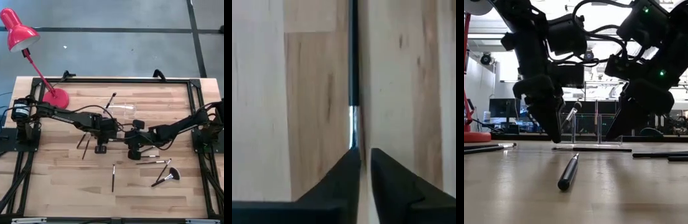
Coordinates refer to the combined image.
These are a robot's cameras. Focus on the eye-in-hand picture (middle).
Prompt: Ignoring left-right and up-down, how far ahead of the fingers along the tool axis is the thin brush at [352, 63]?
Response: 0.030 meters forward.

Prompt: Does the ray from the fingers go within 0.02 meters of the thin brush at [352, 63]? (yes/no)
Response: no

